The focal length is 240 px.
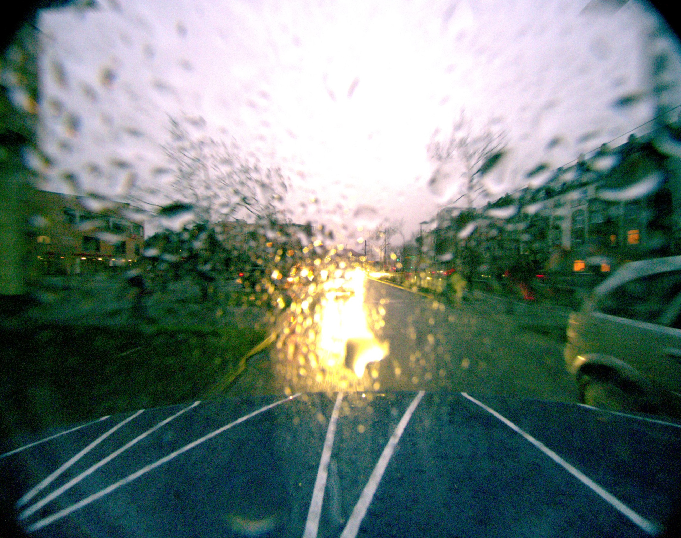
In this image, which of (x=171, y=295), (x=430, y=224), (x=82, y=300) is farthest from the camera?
(x=430, y=224)

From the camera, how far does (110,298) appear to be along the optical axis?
37.9ft

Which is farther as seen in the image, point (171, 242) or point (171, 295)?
point (171, 242)

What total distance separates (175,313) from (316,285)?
15.2 m

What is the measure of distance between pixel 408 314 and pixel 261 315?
5.36m

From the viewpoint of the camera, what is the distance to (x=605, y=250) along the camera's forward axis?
1310 inches

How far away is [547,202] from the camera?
44.1m

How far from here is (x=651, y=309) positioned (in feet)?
5.83

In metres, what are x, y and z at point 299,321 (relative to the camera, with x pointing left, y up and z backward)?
(1.38, -1.64, -7.89)

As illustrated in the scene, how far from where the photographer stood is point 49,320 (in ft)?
23.1

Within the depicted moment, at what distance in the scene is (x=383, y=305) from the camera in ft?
35.7

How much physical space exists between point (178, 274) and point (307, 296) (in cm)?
2158

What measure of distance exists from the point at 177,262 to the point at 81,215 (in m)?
32.1

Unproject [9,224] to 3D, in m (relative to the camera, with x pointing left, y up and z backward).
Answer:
(13.15, 1.86, -9.47)

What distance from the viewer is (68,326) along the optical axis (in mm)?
6387

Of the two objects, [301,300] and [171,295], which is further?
[171,295]

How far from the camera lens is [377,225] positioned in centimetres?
3456

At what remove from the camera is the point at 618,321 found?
6.46ft

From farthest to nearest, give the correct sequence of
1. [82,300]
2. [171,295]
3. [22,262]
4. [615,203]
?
[615,203] > [171,295] > [82,300] > [22,262]

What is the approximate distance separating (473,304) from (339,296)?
708 cm

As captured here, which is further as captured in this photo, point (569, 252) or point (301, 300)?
point (569, 252)

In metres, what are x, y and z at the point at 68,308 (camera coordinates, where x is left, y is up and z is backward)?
(10.24, -1.38, -8.95)

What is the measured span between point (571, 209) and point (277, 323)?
52412 mm
